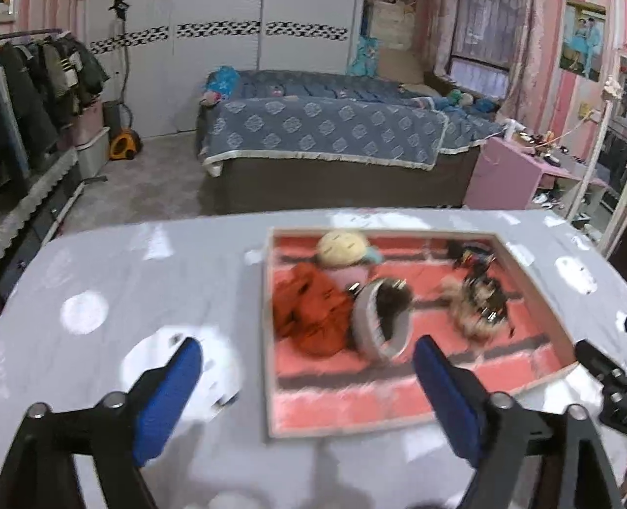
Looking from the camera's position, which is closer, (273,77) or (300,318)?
(300,318)

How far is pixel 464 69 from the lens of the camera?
8.751 feet

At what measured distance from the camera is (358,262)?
32.6cm

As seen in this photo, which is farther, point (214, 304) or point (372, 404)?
point (214, 304)

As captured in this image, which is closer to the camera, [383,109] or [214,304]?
[214,304]

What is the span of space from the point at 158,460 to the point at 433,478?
21.1 centimetres

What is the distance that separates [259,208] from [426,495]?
155.8 cm

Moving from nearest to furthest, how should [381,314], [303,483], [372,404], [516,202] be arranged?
[303,483]
[372,404]
[381,314]
[516,202]

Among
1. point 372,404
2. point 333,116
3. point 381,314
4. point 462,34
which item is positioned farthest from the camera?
point 462,34

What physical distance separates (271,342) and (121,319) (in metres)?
0.162

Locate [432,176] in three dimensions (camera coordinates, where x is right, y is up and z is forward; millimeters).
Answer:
(761, 497, 1778)

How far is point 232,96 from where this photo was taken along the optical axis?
2025 mm

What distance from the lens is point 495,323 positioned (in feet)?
0.885

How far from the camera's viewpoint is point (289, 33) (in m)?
2.591

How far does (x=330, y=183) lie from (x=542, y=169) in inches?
50.14

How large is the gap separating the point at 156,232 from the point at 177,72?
10.190ft

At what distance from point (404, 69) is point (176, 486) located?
13.053ft

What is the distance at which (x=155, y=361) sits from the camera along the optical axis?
0.758 ft

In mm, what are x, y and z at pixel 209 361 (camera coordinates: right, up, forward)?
(-90, -94, 242)

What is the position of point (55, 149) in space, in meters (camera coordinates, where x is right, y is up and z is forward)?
(-1.849, 0.758, 1.483)

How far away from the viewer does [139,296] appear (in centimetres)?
28.4

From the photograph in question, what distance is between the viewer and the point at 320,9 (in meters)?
2.473

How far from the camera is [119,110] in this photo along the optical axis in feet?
7.331
